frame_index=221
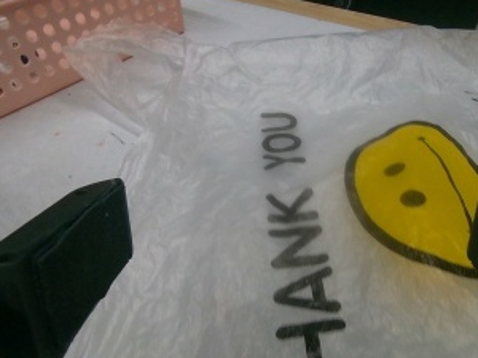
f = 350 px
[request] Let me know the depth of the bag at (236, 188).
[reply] About 21.5 cm.
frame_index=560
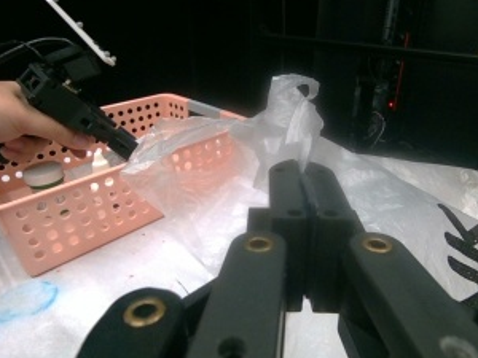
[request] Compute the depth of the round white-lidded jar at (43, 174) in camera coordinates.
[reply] About 41.8 cm.
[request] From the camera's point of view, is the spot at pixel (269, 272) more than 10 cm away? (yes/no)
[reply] No.
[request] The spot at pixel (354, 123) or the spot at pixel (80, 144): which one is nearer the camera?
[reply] The spot at pixel (80, 144).
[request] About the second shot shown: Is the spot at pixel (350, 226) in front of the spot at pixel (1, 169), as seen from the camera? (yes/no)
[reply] Yes.
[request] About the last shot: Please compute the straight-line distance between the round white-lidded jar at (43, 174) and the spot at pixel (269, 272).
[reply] About 42.3 cm.
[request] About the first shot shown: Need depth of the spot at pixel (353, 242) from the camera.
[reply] About 17.8 cm.
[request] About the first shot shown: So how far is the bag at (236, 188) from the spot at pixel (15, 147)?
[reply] About 18.7 cm.
